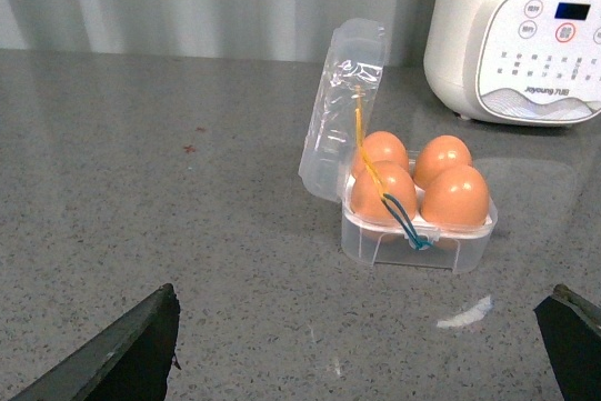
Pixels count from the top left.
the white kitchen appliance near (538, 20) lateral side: Right.
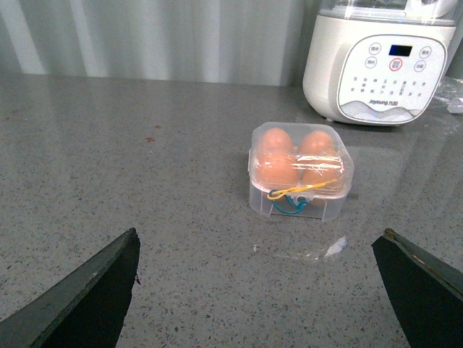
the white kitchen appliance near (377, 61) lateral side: Right.
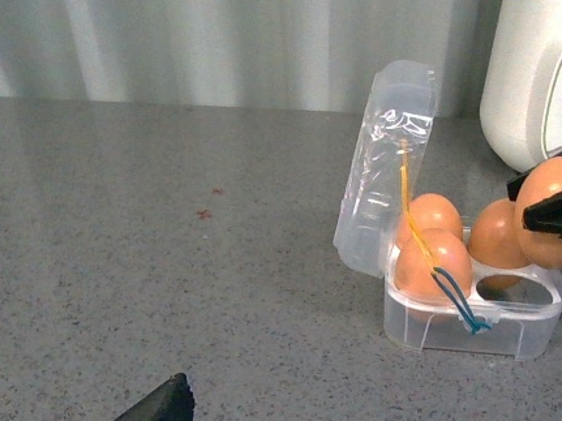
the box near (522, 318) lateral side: Right.
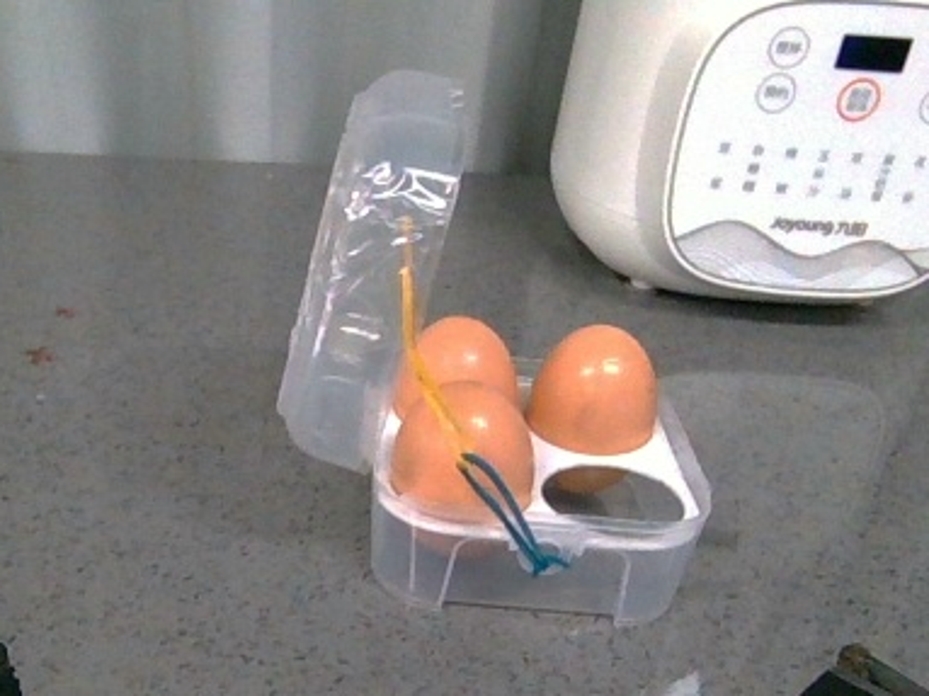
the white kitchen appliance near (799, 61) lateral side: Right.
